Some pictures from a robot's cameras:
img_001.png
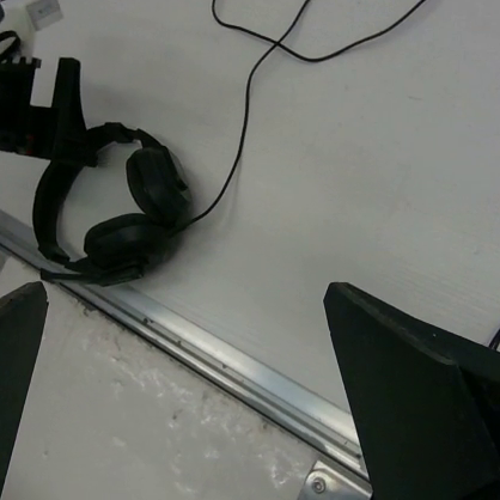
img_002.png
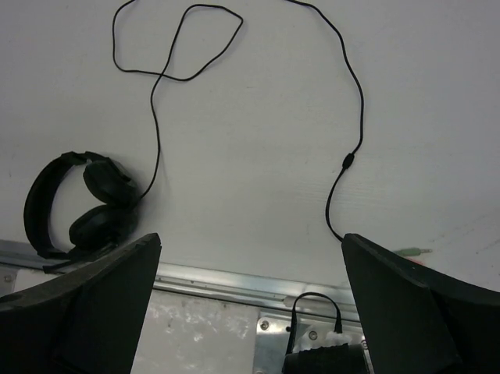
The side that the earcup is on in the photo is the left.
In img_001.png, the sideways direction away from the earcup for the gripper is right.
